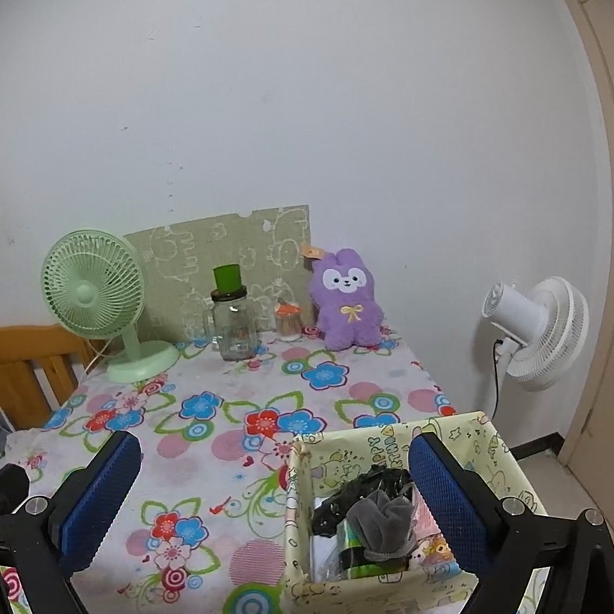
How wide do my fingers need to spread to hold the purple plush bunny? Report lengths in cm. ~11.8 cm
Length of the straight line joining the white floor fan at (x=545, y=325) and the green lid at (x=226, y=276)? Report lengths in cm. ~71.6 cm
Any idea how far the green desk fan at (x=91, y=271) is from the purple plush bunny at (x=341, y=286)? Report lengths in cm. ~47.3 cm
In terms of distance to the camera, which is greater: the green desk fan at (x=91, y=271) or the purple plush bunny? the purple plush bunny
